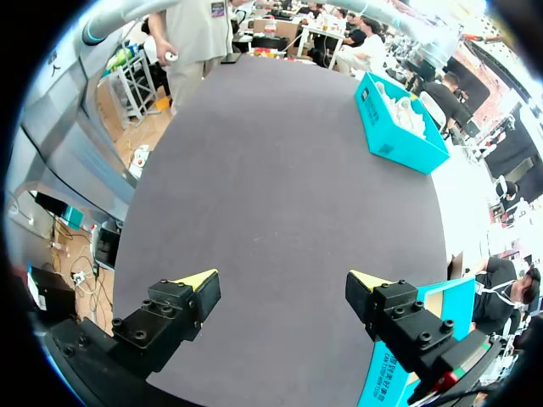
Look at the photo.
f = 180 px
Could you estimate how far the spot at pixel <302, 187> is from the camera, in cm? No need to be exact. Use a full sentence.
From the lens, the spot at pixel <302, 187> is about 41 cm away.
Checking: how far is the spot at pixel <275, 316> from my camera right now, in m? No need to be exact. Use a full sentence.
The spot at pixel <275, 316> is at a depth of 0.30 m.
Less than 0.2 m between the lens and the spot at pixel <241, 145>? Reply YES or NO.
NO
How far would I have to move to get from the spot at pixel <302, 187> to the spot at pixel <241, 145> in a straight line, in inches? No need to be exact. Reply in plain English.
Straight-line distance, the spot at pixel <302, 187> to the spot at pixel <241, 145>: 8 in.
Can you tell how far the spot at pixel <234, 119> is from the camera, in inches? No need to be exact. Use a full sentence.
The spot at pixel <234, 119> has a depth from the camera of 18 in.
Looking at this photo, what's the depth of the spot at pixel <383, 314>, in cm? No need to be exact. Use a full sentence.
The depth of the spot at pixel <383, 314> is 6 cm.
